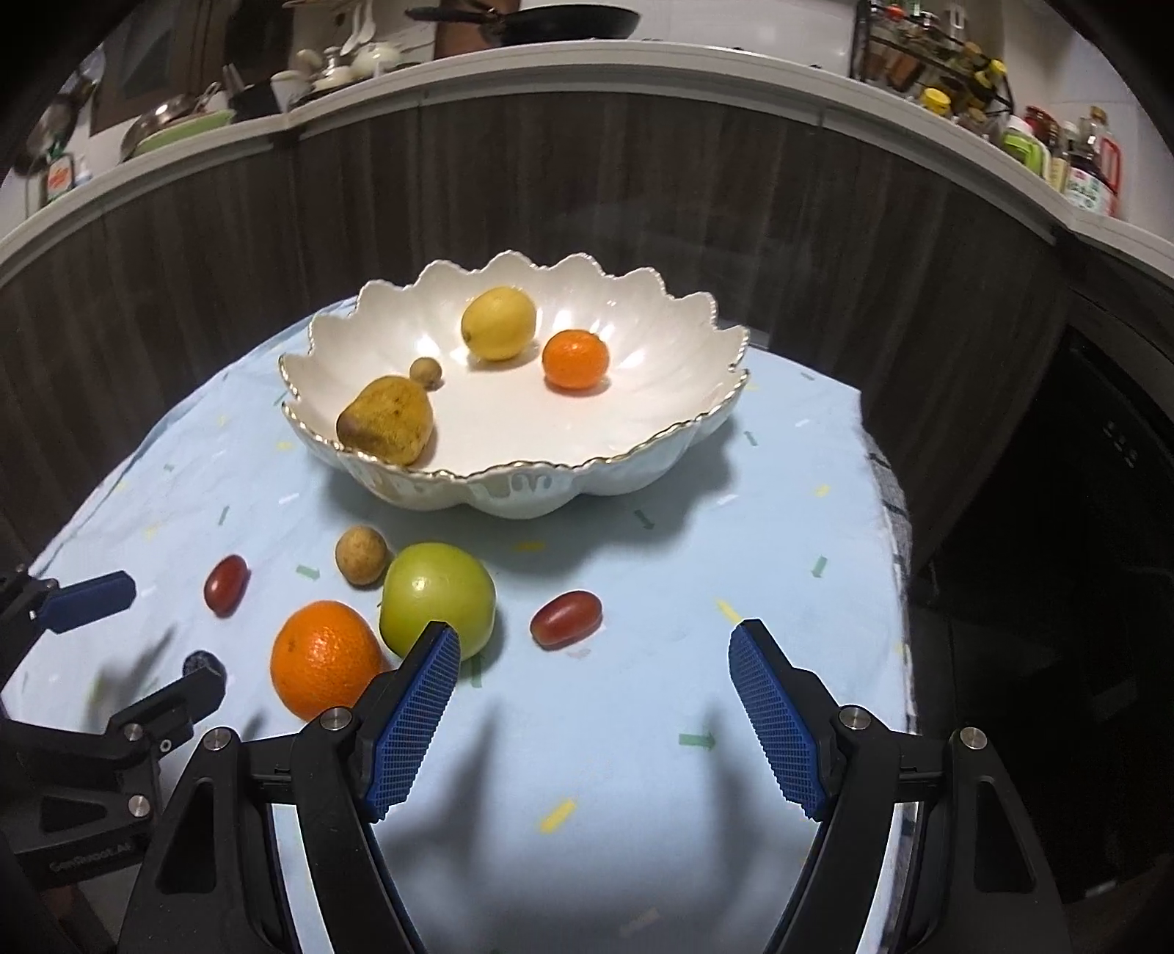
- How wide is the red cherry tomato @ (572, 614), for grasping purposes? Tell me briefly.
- Something like 1.9 centimetres.
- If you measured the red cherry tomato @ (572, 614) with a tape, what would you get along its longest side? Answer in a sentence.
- It comes to about 3.1 centimetres.
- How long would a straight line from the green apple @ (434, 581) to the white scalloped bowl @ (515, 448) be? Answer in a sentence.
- I get 12.6 centimetres.
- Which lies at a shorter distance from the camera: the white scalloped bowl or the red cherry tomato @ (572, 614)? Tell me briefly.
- Looks like the red cherry tomato.
